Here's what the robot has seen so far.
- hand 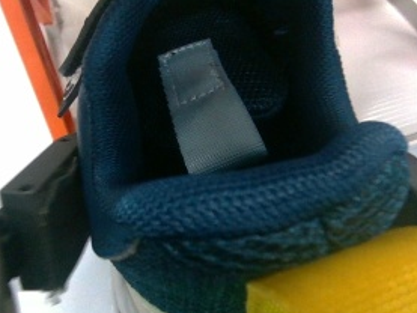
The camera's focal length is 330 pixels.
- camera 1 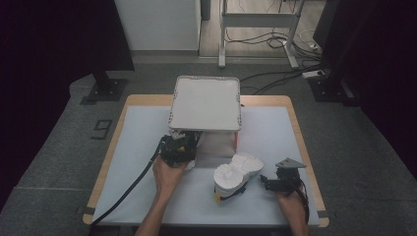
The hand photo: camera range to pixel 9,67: 0.192 meters
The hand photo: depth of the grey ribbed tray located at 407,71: 0.207 meters
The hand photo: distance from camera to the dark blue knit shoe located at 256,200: 0.060 meters
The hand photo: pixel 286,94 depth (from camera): 0.090 meters
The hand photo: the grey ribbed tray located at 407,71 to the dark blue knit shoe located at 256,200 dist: 0.197 meters
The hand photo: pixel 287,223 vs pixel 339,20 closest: Pixel 287,223
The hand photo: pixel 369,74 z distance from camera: 0.204 meters
